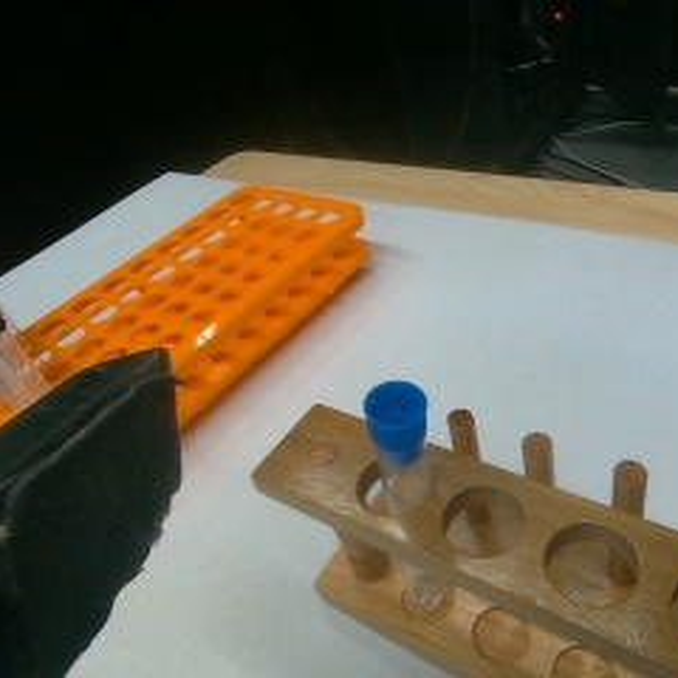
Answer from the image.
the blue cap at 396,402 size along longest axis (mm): 21
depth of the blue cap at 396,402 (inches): 6.2
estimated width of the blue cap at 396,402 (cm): 1.4
